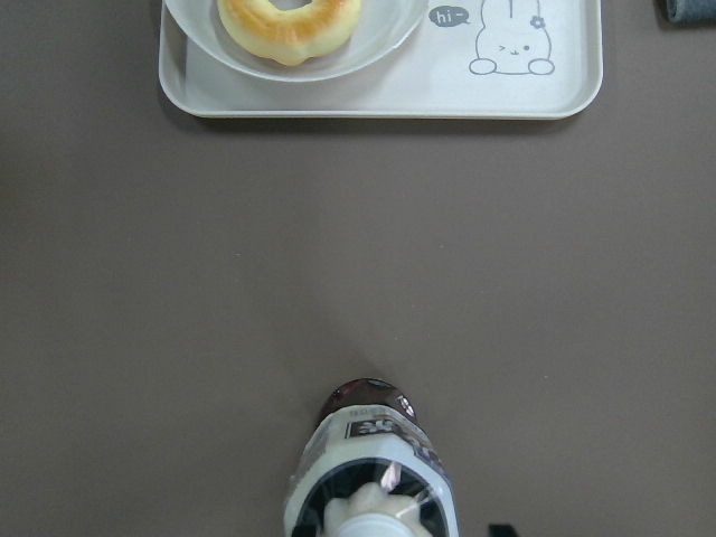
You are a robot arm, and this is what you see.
Operator: Depth reading at the spot at pixel (162, 77)?
Options: 360 millimetres | 212 millimetres
Robot: 360 millimetres
Operator: Report the depth value at the spot at pixel (543, 139).
Options: 670 millimetres | 199 millimetres | 365 millimetres
Robot: 365 millimetres
Operator: Give me the depth of the spot at pixel (189, 26).
Options: 87 millimetres | 43 millimetres | 175 millimetres | 353 millimetres
Robot: 353 millimetres
Operator: Say the depth of the spot at pixel (455, 266).
Options: 728 millimetres | 357 millimetres
Robot: 357 millimetres
Operator: Can you tell how far the spot at pixel (660, 186) is from the camera?
Options: 361 millimetres | 896 millimetres | 569 millimetres | 1412 millimetres
Robot: 361 millimetres
Operator: What is the direct line distance between the spot at pixel (406, 377) and the spot at pixel (455, 266)?
Options: 168 millimetres | 83 millimetres | 41 millimetres | 20 millimetres
Robot: 83 millimetres
Operator: Estimate the real-world distance between the spot at pixel (526, 111) and the spot at pixel (543, 139).
Options: 36 millimetres | 56 millimetres | 23 millimetres
Robot: 23 millimetres
